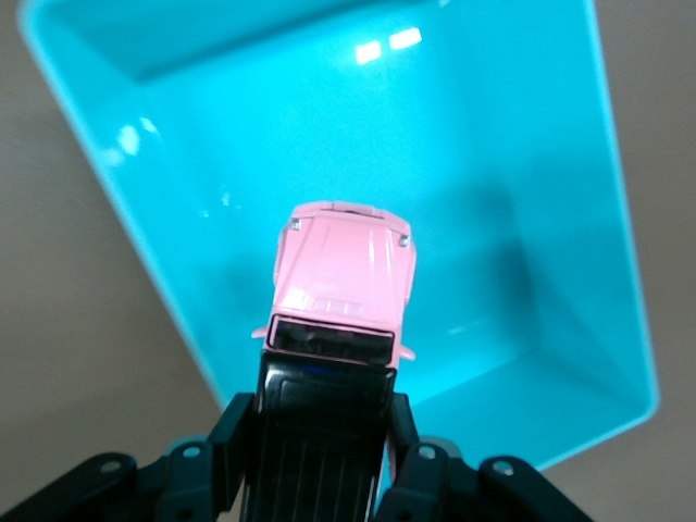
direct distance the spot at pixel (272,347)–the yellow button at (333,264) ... no yellow button in this image
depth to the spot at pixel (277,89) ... 26 cm
